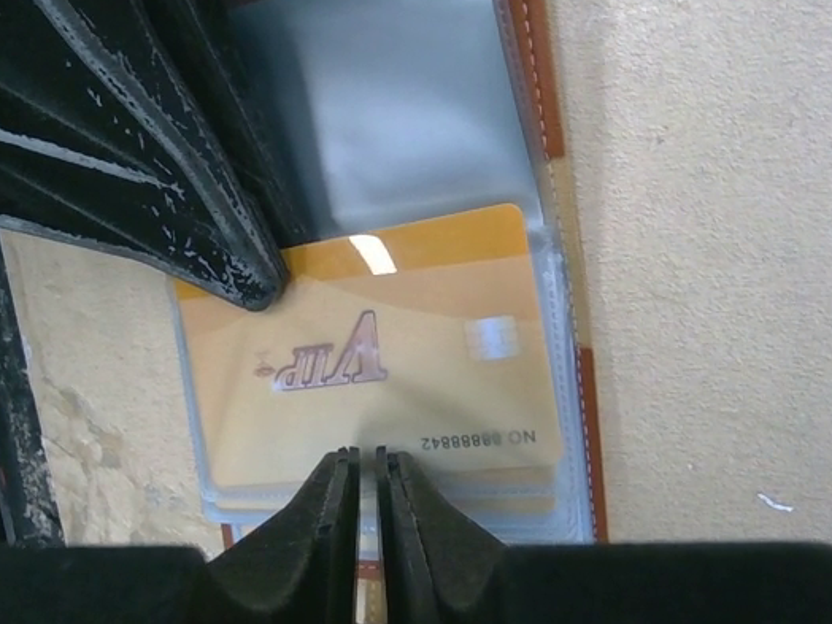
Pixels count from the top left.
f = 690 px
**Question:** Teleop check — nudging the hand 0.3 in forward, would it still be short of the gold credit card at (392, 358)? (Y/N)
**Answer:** Y

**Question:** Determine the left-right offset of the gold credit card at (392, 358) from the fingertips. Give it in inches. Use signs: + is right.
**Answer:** 0.2

